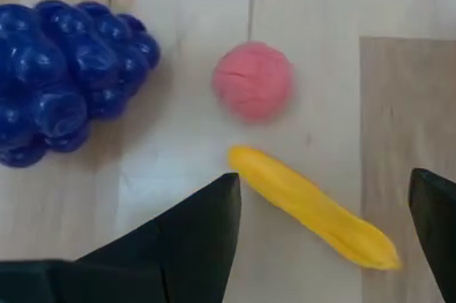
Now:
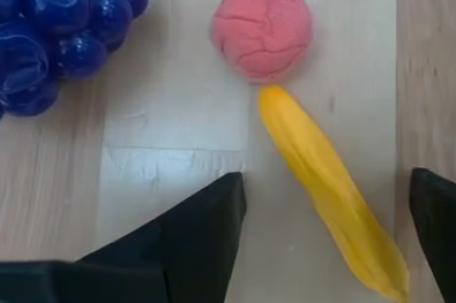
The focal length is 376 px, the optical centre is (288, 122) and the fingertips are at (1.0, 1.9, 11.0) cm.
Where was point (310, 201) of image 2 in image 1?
[293, 218]
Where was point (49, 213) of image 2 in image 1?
[74, 230]
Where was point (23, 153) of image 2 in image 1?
[52, 181]
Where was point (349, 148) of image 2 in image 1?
[323, 173]
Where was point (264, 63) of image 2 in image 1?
[255, 109]
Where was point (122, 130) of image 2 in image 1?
[136, 162]
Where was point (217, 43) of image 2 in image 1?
[217, 92]
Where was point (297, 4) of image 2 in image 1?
[281, 62]
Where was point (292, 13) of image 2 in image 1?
[277, 70]
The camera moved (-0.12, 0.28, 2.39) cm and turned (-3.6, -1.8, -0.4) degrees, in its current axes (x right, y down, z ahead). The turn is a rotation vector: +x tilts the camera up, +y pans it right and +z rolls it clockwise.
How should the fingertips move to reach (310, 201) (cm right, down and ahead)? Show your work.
Same point in image 1: (293, 218)
Lens distortion: small
Corrected for the turn = (293, 218) rotated by (3.6, 1.8, 0.4) degrees = (304, 193)
Parallax in y = 193 − 201 = -8 px, too small to triangulate
Depth ≈ 10.2 cm
Right of the camera = (x − centre x) × depth ÷ focal length = (310 − 288) × 10.2 ÷ 376 = 0.6 cm
Down from the camera = (y − centre y) × depth ÷ focal length = (201 − 122) × 10.2 ÷ 376 = 2.1 cm
Offset = (right, down, depth) − fingertips = (0.6, 2.1, 10.2) − (1.0, 1.9, 11.0) = (-0.4, 0.2, -0.8) cm
Between the fingers? yes
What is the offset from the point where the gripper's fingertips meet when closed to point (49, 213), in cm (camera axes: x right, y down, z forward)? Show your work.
Same point in image 1: (74, 230)
Lens distortion: small
Corrected for the turn = (74, 230) rotated by (3.6, 1.8, 0.4) degrees = (92, 202)
Parallax in x = 92 − 49 = 43 px
Pixels from centre = 92 − 288 = -196 px
Depth = (focal length × move right − pixels from centre × move ahead) ÷ parallax = (376 × (-0.12) − (-196) × 2.39) ÷ 43 = (-45.12 − (-468.44)) ÷ 43 = 423.32 ÷ 43 = 9.8 cm
Right of the camera = (x − centre x) × depth ÷ focal length = (49 − 288) × 9.8 ÷ 376 = -6.2 cm
Down from the camera = (y − centre y) × depth ÷ focal length = (213 − 122) × 9.8 ÷ 376 = 2.4 cm
Offset = (right, down, depth) − fingertips = (-6.2, 2.4, 9.8) − (1.0, 1.9, 11.0) = (-7.2, 0.5, -1.2) cm
Between the fingers? no
